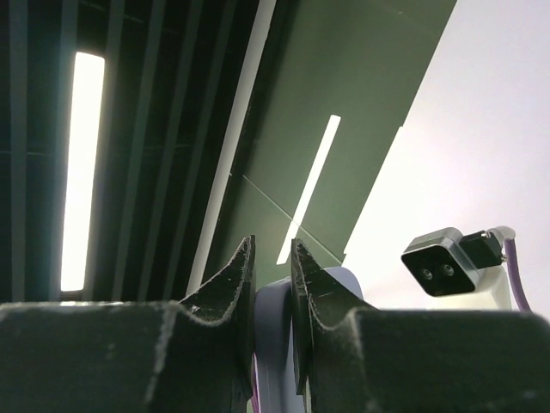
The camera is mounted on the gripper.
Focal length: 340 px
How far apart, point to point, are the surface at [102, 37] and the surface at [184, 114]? 1.4 feet
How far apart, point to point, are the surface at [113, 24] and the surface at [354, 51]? 3.1 feet
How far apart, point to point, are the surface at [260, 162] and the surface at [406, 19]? 2.6 feet
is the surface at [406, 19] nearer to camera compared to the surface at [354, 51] Yes
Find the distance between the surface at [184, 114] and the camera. 5.1 feet
